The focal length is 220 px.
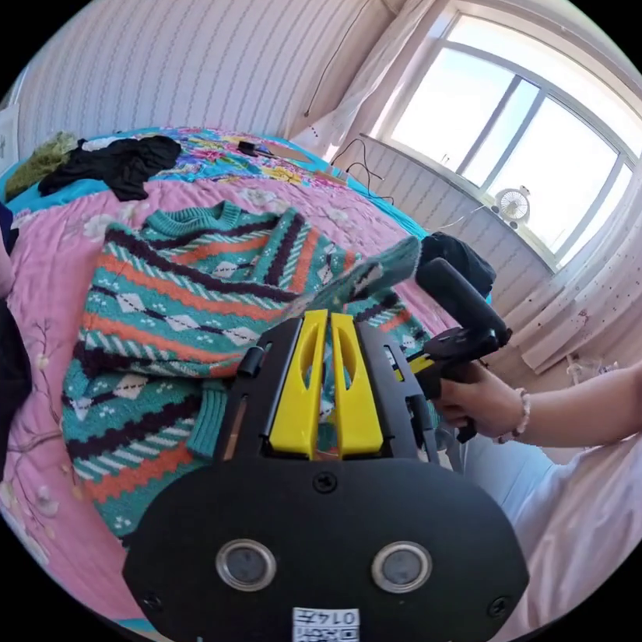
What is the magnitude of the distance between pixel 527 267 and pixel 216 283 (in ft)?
6.88

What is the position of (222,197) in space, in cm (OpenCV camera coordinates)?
(-31.8, -38.8, 59.4)

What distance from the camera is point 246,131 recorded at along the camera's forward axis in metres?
1.50

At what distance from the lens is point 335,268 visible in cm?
50.2

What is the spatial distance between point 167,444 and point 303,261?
1.419 ft

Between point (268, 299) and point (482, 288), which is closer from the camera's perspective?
point (268, 299)

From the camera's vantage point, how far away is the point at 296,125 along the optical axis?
170.5cm

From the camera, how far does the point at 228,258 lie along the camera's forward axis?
42.7cm

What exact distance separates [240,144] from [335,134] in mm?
1300

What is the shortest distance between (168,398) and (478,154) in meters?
2.51

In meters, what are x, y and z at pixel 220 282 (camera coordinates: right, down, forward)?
(-0.188, -0.071, 0.382)

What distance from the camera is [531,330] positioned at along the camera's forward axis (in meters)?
1.27

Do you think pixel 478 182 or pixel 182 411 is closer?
pixel 182 411

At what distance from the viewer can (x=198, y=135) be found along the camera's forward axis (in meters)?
1.05

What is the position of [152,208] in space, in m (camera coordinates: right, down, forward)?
(-0.461, -0.296, 0.445)

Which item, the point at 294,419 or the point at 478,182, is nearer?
the point at 294,419

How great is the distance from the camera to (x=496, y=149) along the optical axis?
45.88 inches

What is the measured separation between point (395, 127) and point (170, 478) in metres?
2.85

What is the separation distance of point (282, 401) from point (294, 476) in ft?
0.10

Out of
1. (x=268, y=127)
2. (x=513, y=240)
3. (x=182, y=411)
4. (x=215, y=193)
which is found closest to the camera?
(x=182, y=411)

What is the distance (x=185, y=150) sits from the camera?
80.2 cm

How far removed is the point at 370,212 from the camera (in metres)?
1.04

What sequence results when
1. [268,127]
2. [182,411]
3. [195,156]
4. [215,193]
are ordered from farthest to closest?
1. [268,127]
2. [195,156]
3. [215,193]
4. [182,411]
